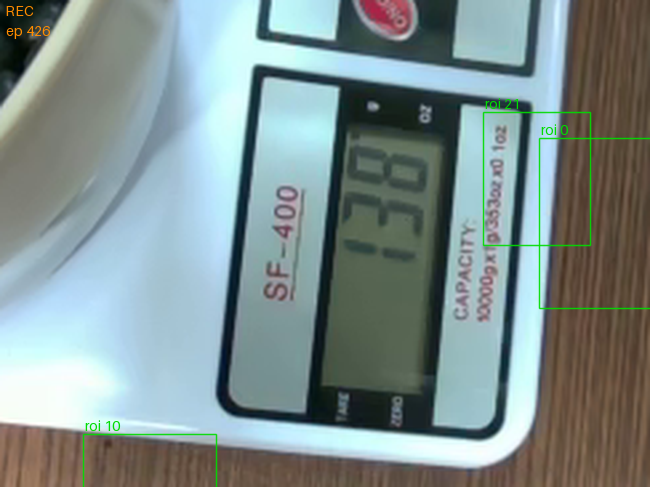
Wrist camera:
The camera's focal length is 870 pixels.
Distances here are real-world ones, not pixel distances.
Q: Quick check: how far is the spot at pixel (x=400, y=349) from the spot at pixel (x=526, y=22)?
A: 7.1 cm.
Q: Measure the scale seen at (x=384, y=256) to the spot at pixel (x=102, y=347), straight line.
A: 5.6 cm.
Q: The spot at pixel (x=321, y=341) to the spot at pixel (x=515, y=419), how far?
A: 4.1 cm.
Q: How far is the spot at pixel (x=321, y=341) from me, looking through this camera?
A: 16.6 cm.
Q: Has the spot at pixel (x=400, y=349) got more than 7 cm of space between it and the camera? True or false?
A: True.
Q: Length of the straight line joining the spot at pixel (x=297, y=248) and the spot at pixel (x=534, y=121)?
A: 5.4 cm.
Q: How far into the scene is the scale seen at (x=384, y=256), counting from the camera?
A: 16.9 cm.
